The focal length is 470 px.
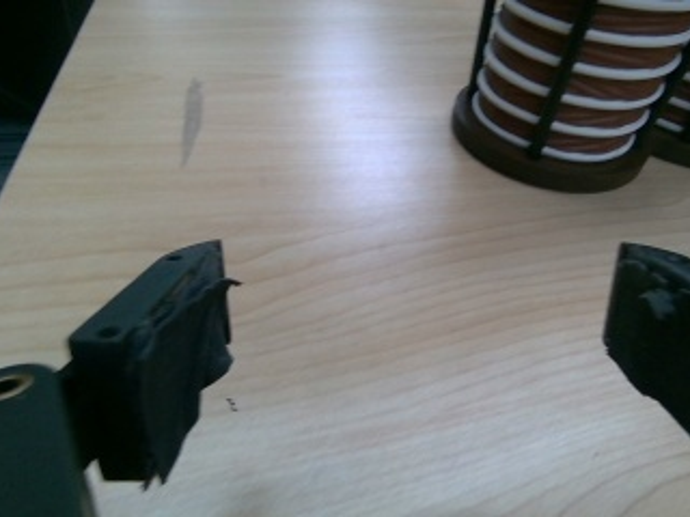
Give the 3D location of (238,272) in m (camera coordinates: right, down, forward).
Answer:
(-0.040, 0.005, 0.178)

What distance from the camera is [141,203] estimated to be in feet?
0.666

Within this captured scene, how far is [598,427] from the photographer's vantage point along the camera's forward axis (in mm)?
139

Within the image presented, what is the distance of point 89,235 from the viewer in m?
0.188

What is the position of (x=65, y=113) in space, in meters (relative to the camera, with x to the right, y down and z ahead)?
(-0.146, -0.076, 0.251)

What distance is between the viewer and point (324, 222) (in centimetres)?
20.0

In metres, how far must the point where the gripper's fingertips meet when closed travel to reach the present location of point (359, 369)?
0.048

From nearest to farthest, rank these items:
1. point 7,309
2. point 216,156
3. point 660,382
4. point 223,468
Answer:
point 660,382, point 223,468, point 7,309, point 216,156

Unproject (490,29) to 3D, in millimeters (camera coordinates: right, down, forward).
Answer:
(75, -119, 237)

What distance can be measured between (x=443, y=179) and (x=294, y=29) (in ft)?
0.683

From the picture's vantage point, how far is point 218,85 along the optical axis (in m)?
0.285

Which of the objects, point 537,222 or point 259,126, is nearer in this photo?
point 537,222

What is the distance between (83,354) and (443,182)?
0.189 m

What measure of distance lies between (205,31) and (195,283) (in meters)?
0.317

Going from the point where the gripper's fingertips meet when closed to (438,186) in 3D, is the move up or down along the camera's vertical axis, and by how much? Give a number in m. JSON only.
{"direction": "up", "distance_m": 0.042}

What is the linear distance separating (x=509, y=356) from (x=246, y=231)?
0.369ft

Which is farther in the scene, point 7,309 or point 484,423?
point 7,309

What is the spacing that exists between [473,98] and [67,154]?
0.682ft

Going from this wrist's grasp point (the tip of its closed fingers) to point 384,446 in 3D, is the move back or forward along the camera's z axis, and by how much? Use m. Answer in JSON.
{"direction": "forward", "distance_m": 0.020}

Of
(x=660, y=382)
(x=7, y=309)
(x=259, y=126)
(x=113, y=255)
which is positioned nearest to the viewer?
(x=660, y=382)

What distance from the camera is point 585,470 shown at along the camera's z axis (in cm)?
12.9

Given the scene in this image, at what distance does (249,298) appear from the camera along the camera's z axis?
16.9cm

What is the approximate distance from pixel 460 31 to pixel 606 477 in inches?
14.18

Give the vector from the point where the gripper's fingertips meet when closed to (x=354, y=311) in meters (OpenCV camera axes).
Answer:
(-0.012, 0.011, 0.055)

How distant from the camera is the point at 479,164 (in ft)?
0.789

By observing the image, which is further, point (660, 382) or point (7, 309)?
point (7, 309)

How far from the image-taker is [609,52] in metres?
0.187
